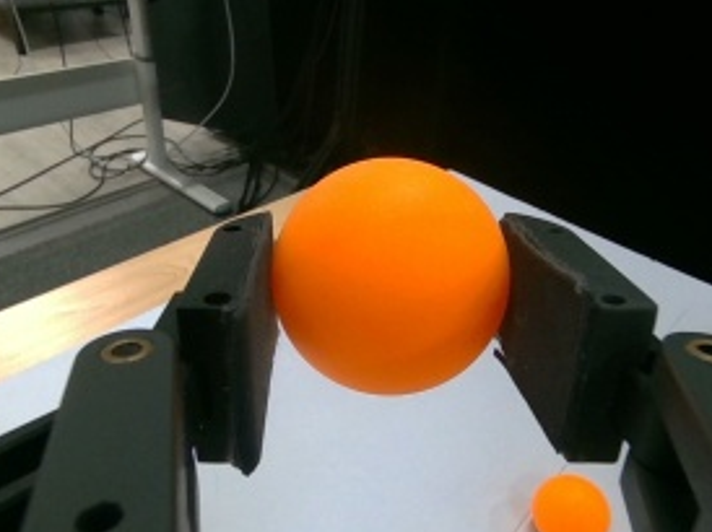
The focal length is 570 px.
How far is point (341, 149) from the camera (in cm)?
167.4
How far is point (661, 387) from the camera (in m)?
0.074
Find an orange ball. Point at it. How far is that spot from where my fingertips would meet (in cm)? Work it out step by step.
Where the fingertips would meet: at (375, 284), depth ≈ 10.8 cm
Orange ball: at (570, 509), depth ≈ 29.3 cm
Ahead = object depth - fingertip depth = 29.3 - 10.8 = 18.5 cm
Right of the fingertips ≈ 11.0 cm
Down from the fingertips ≈ 10.9 cm
Total distance = √(ahead² + right² + down²) = √(18.5² + 11.0² + 10.9²) = 24.1 cm
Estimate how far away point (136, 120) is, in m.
2.459
